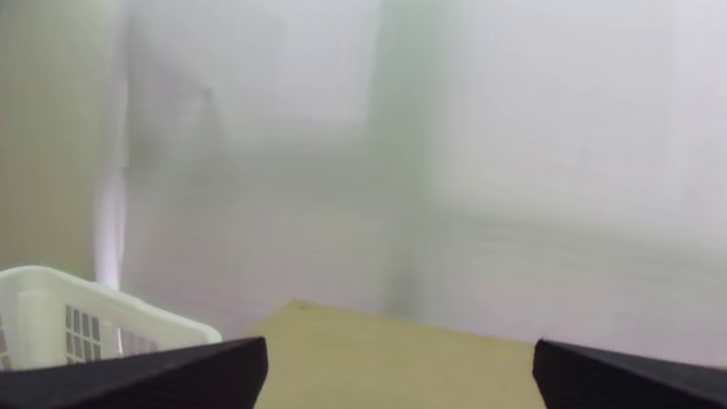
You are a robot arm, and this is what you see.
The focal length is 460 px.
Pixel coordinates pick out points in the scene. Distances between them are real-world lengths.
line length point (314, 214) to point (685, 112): 56cm
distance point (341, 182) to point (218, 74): 26cm
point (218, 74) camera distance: 67cm
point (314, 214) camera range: 66cm
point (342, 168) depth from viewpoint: 65cm
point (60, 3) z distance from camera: 73cm
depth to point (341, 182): 65cm
